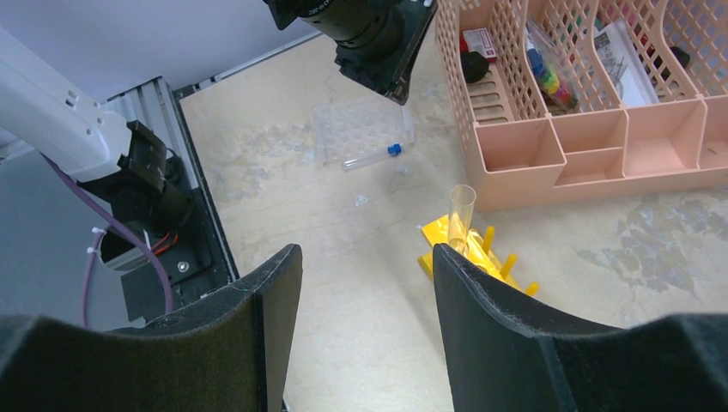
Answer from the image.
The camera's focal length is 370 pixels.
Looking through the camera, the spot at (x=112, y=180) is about 0.377 metres away.
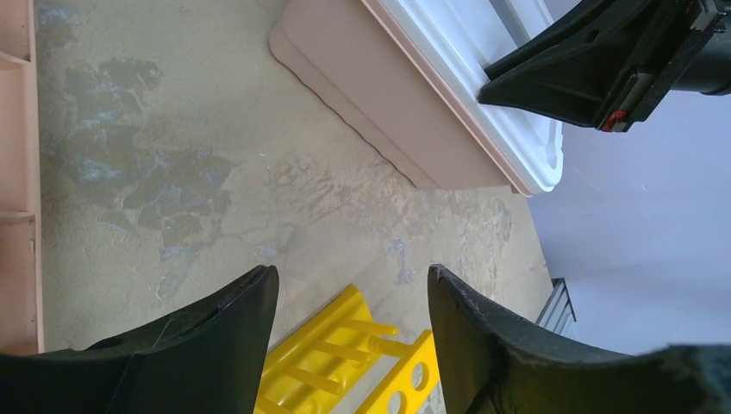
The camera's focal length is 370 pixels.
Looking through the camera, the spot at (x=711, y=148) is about 0.494 metres away.
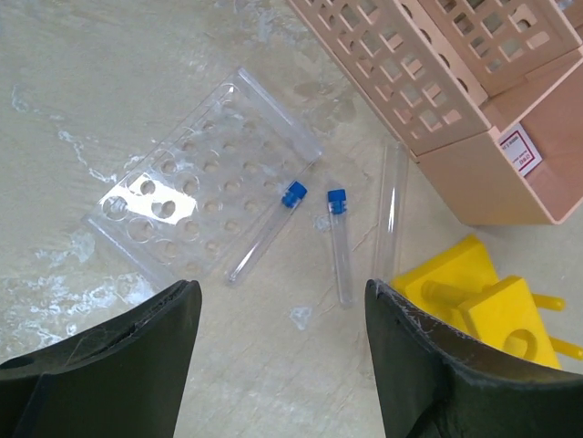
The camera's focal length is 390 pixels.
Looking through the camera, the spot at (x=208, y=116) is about 0.271 metres away.
